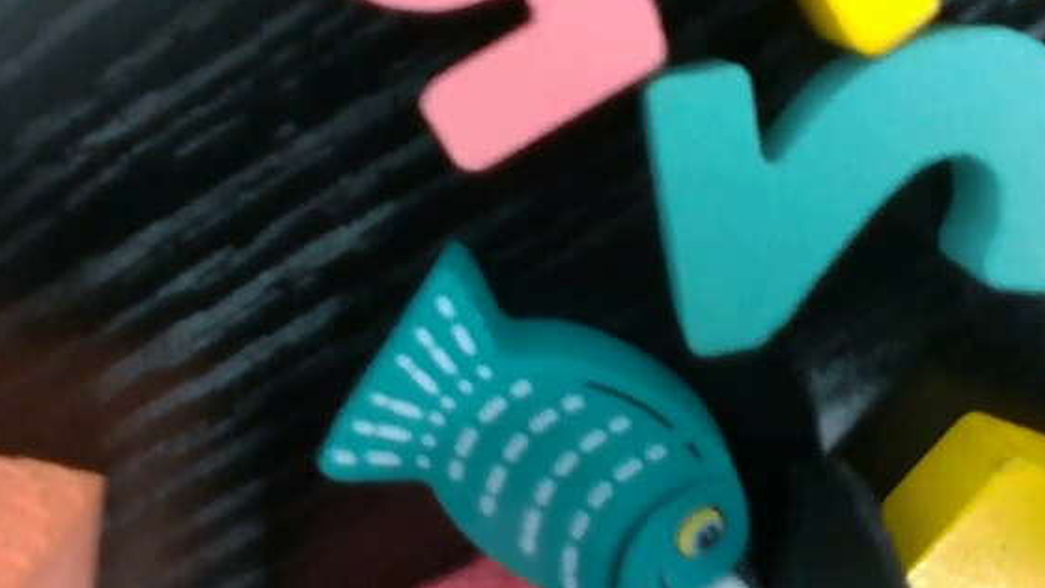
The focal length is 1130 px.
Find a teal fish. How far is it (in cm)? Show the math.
Position in the image: (553, 462)
Endpoints: (380, 353), (737, 563)
Span in pixels = sqrt((737 - 380)^2 + (563 - 353)^2) = 414 px
Physical span: about 3.9 cm
Depth = focal length * physical span / span in pixels = 1130 * 3.9 / 414 = 10.6 cm
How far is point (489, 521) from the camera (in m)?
0.11
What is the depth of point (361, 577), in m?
0.12
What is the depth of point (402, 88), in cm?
10.7
